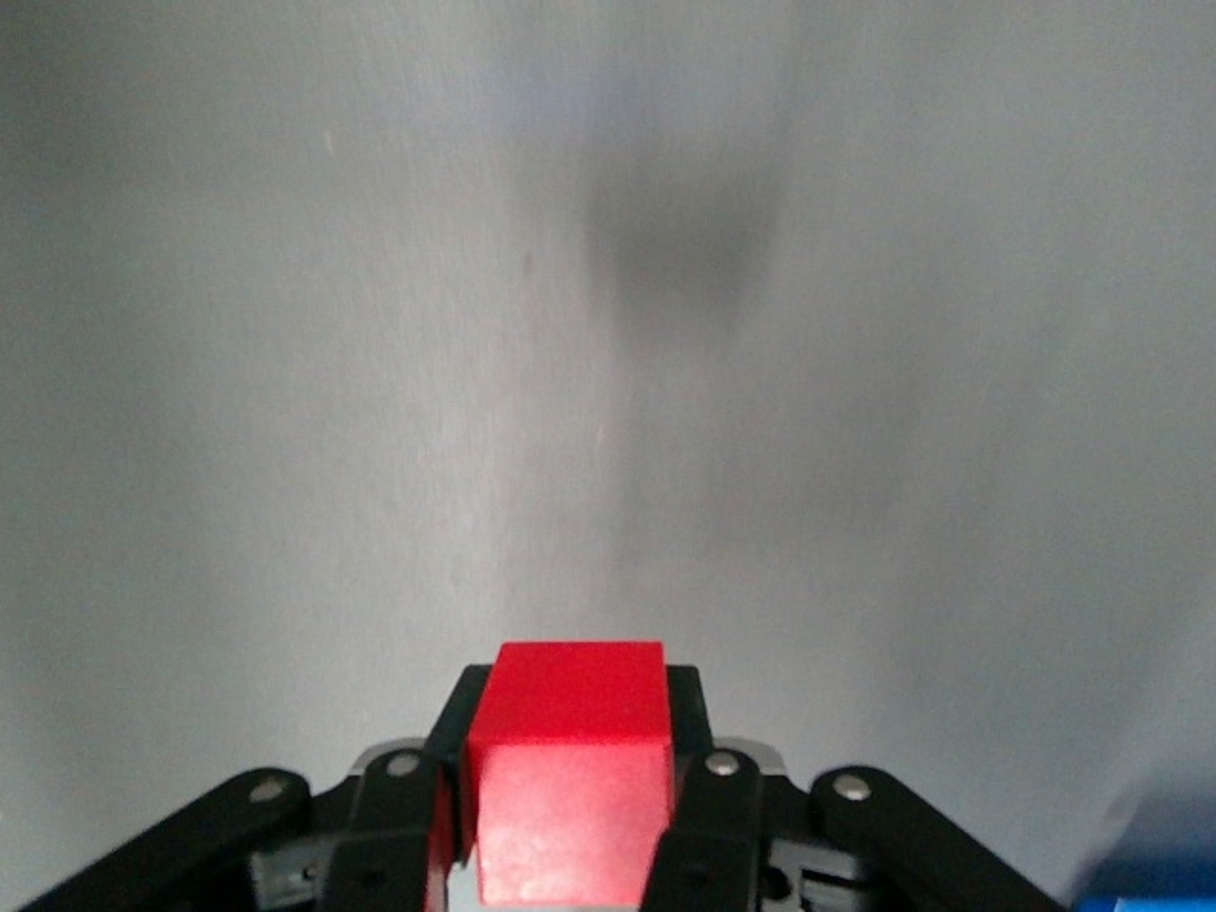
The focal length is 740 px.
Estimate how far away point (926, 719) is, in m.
0.321
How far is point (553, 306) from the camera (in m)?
0.226
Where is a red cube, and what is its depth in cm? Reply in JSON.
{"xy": [567, 764], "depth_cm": 12.5}
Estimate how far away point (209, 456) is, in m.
0.247
